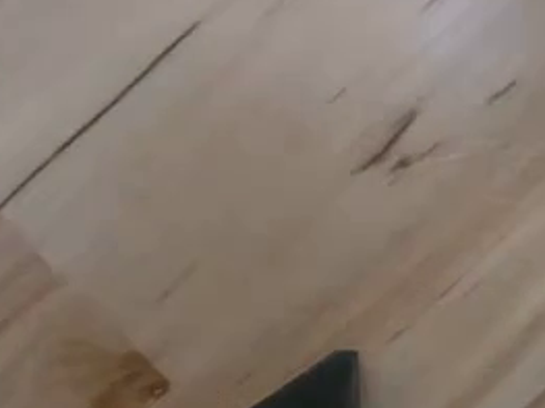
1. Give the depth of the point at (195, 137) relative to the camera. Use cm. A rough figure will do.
That's 10 cm.
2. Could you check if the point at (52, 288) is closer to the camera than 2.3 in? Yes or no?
No
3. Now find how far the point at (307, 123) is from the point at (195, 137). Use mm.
Looks like 16 mm.
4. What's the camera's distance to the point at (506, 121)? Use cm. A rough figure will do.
The depth is 10 cm.
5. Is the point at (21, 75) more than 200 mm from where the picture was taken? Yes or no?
No
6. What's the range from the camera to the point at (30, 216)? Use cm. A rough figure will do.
10 cm from the camera.
